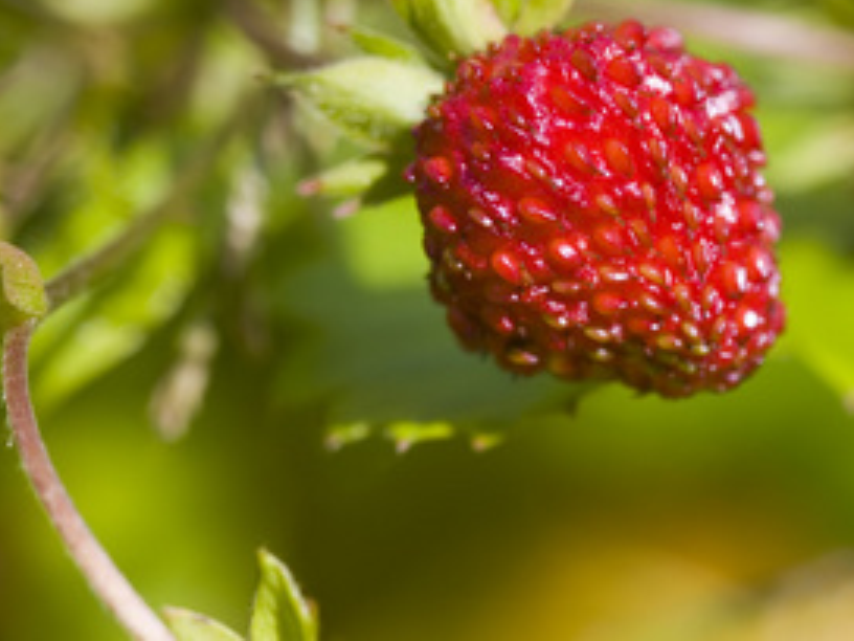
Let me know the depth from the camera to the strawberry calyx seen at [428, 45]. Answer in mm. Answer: 98
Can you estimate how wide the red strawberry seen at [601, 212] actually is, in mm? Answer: 13
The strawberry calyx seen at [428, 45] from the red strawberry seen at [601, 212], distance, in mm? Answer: 10
